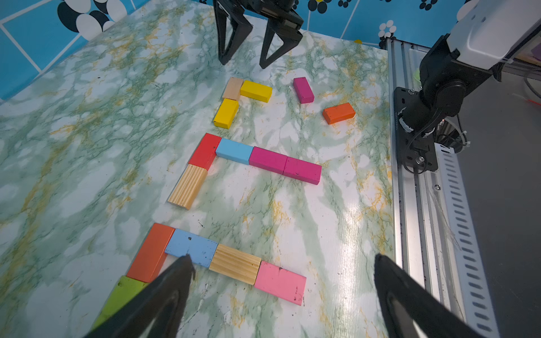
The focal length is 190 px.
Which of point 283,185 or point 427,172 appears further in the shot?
point 427,172

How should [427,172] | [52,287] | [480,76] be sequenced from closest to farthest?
[52,287]
[480,76]
[427,172]

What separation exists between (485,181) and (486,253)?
0.135 m

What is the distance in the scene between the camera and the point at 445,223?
30.2cm

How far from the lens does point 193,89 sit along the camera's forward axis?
399 mm

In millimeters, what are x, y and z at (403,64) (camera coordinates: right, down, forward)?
(336, -238, 515)

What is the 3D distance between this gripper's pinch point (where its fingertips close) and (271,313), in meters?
0.185

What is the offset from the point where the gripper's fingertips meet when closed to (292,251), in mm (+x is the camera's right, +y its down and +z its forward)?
(19, 72, 170)

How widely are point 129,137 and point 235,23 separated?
259 millimetres

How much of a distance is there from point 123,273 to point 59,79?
1.305 ft

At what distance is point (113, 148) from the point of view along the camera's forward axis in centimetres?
31.7

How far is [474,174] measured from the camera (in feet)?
1.169

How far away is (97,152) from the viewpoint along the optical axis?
31.2 cm

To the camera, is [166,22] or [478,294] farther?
[166,22]

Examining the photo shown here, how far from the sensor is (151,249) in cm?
23.9

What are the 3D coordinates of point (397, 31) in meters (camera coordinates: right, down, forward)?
(0.351, -0.354, 0.565)

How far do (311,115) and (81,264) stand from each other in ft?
1.334

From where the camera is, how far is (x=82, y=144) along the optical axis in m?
0.316

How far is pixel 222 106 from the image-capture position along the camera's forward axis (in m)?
0.364

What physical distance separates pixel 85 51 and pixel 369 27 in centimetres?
73.9

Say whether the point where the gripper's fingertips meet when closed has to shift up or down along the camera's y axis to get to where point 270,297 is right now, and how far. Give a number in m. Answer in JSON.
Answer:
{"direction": "down", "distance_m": 0.113}

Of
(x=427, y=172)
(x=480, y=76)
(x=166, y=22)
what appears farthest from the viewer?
(x=166, y=22)

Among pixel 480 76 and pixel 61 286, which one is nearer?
pixel 61 286

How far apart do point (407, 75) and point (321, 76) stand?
0.232m

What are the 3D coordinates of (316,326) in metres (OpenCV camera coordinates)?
(0.044, 0.189, 0.227)

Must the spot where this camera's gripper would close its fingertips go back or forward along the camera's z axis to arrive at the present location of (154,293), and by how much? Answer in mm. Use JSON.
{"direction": "back", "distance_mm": 25}

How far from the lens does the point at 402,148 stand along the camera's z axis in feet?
1.176
